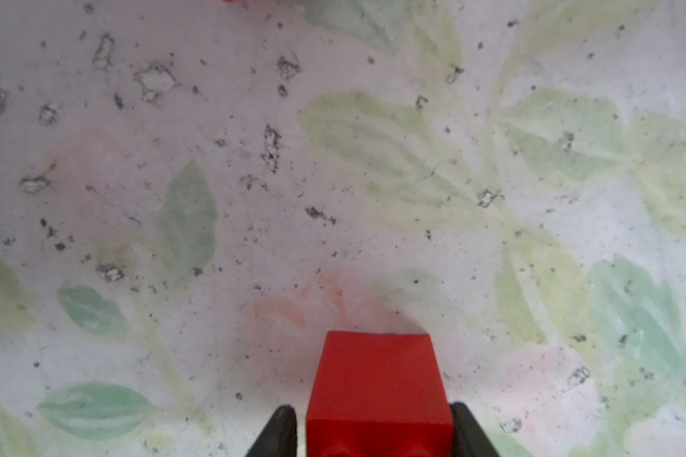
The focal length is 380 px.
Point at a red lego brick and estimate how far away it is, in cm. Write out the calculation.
Location: (380, 420)
Endpoints: (306, 444), (451, 448)
Apparent span = sqrt((451 - 306)^2 + (448 - 444)^2) = 145 px
Actual span ≈ 3.0 cm
Depth = focal length * actual span / apparent span = 380 * 3.0 / 145 = 7.9 cm
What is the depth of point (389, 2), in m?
0.103
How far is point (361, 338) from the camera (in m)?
0.114
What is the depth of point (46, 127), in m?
0.110
